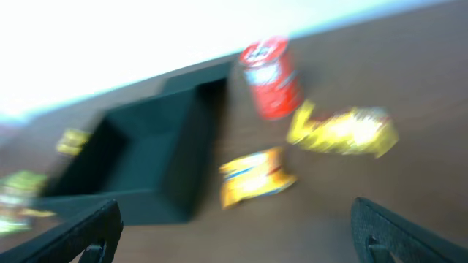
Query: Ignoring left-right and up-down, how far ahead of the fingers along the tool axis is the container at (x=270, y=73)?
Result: 25.8 cm
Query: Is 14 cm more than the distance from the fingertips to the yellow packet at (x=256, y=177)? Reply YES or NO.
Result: NO
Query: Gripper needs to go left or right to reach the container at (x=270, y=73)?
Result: right
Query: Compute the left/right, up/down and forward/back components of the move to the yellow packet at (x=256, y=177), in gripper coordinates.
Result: 2.7 cm to the right, 9.2 cm down, 15.5 cm forward
